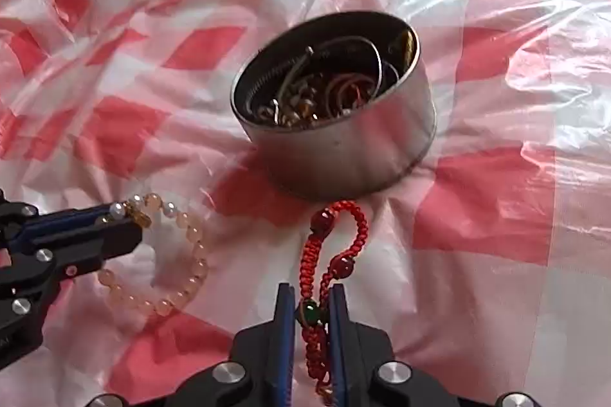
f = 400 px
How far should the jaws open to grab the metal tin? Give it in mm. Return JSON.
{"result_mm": 86}
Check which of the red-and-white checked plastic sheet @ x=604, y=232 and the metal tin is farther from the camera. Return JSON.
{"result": "metal tin"}
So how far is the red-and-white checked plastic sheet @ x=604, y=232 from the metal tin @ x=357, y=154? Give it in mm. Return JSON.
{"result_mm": 109}
